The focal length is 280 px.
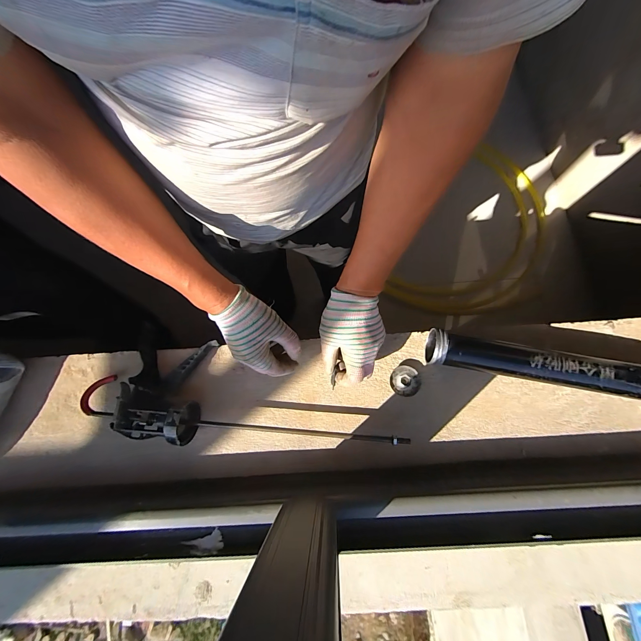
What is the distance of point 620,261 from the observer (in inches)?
44.59

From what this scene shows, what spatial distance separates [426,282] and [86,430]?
2.725m

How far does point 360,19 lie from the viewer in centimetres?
14.9

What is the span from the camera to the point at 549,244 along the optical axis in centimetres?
143.6

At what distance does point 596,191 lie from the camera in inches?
48.56

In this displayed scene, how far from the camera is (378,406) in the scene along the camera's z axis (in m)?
0.457

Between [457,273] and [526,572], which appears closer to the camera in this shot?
[526,572]

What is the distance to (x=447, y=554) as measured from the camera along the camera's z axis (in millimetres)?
400

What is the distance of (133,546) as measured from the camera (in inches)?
15.31

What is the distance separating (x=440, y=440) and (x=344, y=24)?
1.586 feet

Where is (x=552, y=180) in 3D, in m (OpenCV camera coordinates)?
(1.181, -0.712, 1.440)

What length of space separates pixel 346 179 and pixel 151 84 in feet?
0.869

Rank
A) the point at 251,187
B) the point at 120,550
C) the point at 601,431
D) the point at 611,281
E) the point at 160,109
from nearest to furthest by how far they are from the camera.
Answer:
the point at 160,109 < the point at 251,187 < the point at 120,550 < the point at 601,431 < the point at 611,281

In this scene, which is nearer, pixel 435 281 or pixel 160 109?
pixel 160 109

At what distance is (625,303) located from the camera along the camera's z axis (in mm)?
1082

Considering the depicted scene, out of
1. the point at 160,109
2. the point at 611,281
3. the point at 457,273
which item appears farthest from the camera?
the point at 457,273

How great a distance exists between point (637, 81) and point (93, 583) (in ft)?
6.836

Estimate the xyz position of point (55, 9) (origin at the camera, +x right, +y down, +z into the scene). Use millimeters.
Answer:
(-136, -160, 145)

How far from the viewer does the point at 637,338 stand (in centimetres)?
47.0

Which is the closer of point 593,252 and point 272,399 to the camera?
point 272,399

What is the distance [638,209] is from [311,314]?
131.8 centimetres

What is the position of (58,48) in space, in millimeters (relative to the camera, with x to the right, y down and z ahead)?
(-157, -163, 170)

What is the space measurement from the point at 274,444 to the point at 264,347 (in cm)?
17.3
